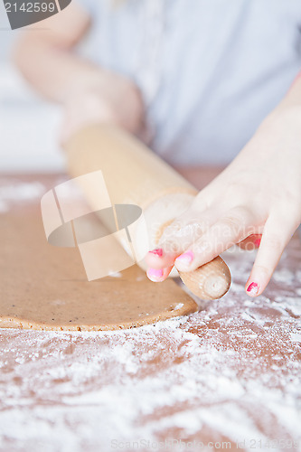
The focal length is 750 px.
Q1. Estimate the camera's range to the wooden rolling pin. Report lengths in centimeters. Use a full sentence.
A1. Looking through the camera, the wooden rolling pin is about 67.7 cm away.

